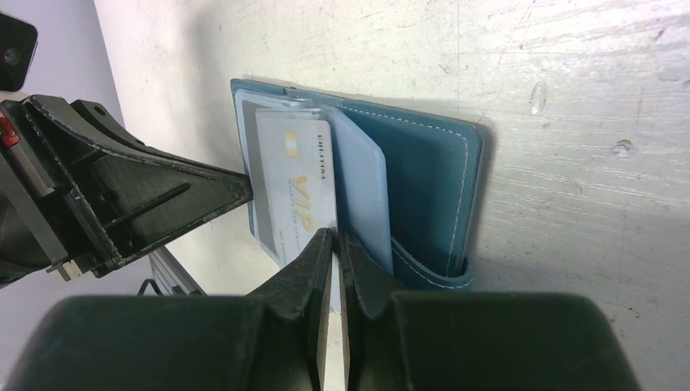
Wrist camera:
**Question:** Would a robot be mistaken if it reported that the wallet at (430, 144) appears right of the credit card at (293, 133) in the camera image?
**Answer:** no

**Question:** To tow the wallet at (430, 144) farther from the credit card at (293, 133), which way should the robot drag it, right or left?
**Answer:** right

